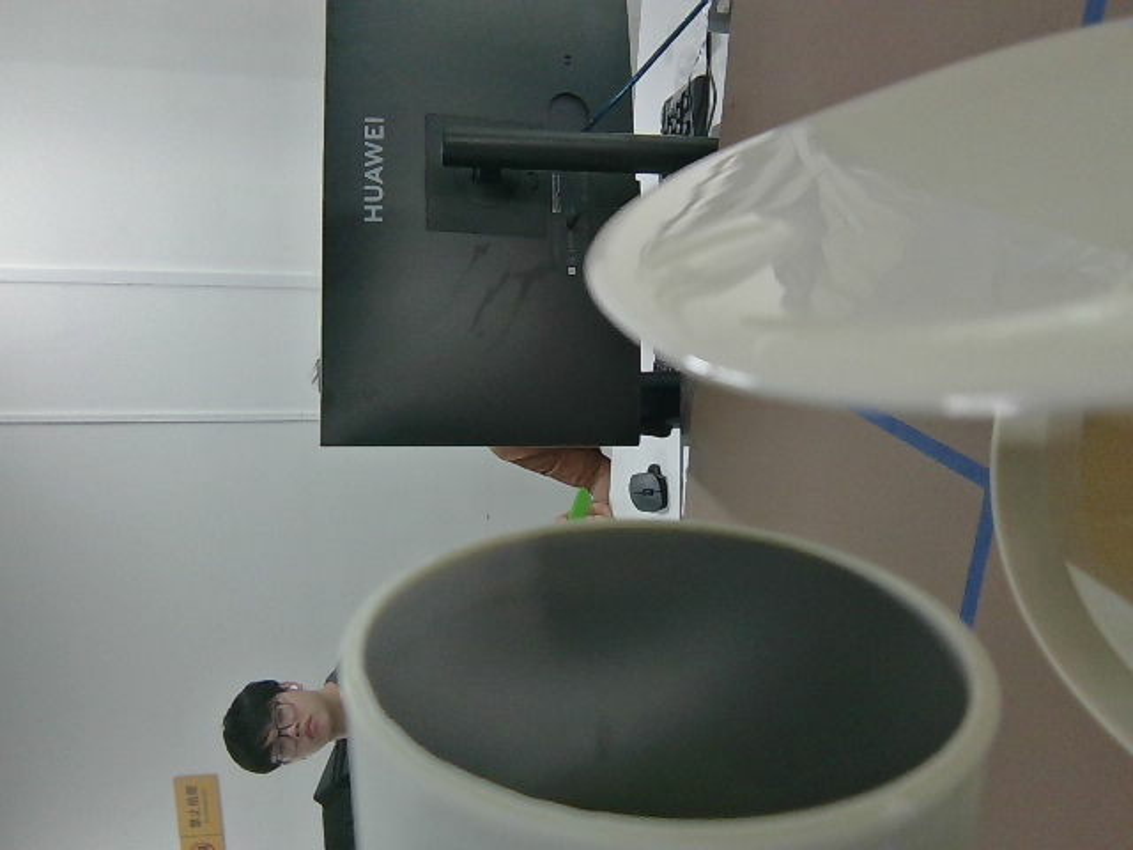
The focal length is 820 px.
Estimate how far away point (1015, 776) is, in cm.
36.0
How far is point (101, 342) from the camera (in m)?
2.43
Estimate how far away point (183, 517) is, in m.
2.61
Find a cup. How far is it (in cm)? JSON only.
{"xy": [595, 686], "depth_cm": 15.1}
